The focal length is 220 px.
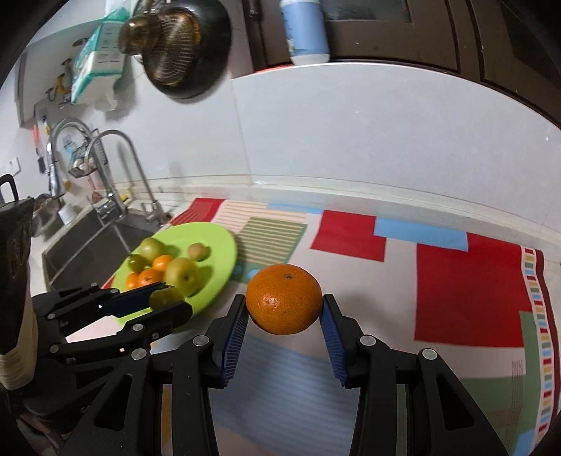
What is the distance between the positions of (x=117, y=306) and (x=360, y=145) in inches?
13.45

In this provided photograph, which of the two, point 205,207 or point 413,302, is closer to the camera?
point 413,302

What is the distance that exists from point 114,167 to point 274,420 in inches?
35.09

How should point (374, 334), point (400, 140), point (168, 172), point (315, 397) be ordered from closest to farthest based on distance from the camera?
1. point (315, 397)
2. point (374, 334)
3. point (400, 140)
4. point (168, 172)

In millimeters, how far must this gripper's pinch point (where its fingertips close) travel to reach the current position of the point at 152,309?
101

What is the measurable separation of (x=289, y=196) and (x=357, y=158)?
13.5 centimetres

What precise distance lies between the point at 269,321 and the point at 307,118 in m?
0.291

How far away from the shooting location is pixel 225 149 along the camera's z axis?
1.242 feet

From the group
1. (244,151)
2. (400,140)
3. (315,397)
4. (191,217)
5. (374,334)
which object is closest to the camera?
(315,397)

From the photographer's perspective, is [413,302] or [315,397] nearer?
[315,397]

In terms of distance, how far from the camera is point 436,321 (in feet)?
0.598

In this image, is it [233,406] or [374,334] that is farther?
[374,334]

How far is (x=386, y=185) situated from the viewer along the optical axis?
300 mm

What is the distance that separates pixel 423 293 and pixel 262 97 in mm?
357

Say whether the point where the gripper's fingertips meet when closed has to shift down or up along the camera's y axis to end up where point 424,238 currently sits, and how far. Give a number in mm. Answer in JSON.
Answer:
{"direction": "up", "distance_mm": 41}

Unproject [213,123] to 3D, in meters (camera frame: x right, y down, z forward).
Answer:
(-0.133, -0.222, 0.350)

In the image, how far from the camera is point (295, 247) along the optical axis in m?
0.309

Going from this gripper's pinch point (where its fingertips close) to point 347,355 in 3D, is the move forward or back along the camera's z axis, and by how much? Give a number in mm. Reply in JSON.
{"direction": "back", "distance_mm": 63}

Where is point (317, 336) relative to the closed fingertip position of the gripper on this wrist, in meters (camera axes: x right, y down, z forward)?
(0.033, 0.060, 0.072)

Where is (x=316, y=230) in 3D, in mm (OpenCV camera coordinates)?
(50, -16, 326)

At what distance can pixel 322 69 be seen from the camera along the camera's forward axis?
0.225 m

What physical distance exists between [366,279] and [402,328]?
7.8cm

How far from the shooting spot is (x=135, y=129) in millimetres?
432

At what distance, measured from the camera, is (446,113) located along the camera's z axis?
0.614 ft

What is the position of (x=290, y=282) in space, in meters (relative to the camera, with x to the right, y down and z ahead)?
(0.003, 0.020, 0.105)

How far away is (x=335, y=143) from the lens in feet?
0.963

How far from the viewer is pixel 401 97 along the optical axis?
0.677ft
